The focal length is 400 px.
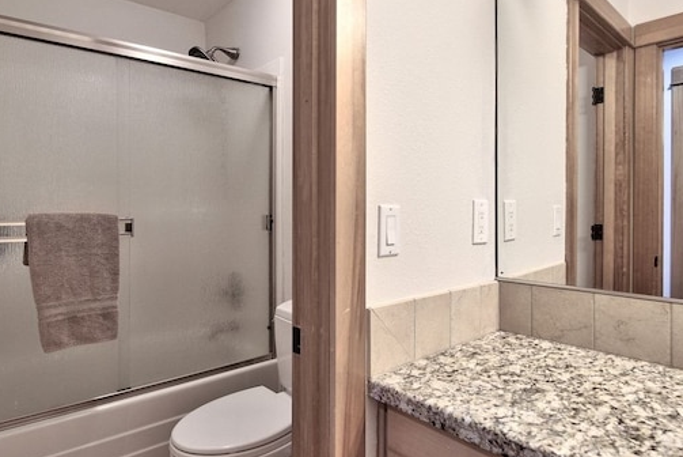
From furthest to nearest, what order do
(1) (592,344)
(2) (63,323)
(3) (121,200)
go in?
(3) (121,200)
(2) (63,323)
(1) (592,344)

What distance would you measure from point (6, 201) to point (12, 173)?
0.38ft

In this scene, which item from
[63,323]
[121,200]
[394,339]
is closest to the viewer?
[394,339]

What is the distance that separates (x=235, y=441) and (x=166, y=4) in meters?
2.58

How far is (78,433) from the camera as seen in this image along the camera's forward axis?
156 centimetres

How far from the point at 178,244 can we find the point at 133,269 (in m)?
0.24

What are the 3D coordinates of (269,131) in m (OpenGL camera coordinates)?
(-0.42, 0.56, -2.23)

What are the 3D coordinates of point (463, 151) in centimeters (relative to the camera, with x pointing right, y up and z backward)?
(31, 20, -103)

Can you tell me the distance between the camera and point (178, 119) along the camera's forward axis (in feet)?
6.30

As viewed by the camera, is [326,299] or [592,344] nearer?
[326,299]

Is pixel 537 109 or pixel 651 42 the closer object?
pixel 651 42

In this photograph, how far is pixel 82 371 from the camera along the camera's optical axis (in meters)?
1.70

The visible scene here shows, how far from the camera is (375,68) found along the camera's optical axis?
789 mm

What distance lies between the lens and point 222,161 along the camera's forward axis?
2092 mm

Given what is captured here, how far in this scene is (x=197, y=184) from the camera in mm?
2008

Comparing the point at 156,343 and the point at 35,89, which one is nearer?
the point at 35,89

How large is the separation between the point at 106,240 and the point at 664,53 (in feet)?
5.94

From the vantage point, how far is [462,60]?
1.01 metres

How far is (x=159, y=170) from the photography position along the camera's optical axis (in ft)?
6.18

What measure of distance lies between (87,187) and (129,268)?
42 centimetres

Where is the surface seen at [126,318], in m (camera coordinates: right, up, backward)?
(-1.01, -0.42, -1.80)

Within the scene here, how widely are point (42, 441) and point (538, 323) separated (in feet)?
5.91

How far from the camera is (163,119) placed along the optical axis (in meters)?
1.88
